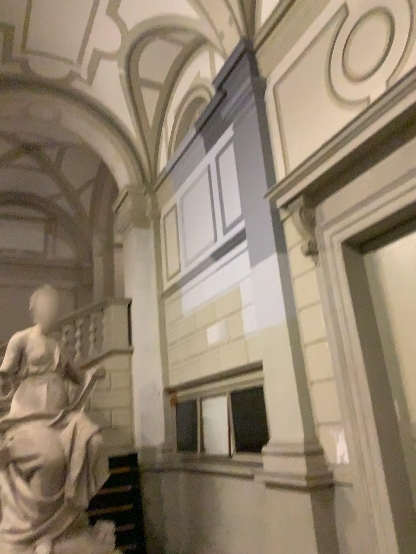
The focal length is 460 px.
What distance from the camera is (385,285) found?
4.03 metres

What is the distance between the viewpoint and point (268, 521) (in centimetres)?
457

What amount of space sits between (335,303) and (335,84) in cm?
204

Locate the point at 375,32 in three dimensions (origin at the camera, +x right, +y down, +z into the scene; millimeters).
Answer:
(1438, -2049, 3969)

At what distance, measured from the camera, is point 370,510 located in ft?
12.1

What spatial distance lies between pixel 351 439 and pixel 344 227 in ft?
6.00

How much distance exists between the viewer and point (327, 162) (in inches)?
161

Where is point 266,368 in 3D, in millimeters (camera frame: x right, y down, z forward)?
(615, 1002, 4789)

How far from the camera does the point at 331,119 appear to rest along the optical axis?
432 centimetres

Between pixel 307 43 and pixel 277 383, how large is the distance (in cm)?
357

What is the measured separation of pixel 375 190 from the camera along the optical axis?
3.85m

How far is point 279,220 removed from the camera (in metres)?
4.95

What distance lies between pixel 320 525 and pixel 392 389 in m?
1.36

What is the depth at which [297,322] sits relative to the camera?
4.62 metres

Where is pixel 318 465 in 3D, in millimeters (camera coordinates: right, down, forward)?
(1003, 1750, 4168)

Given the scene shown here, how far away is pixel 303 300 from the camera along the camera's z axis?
15.0ft
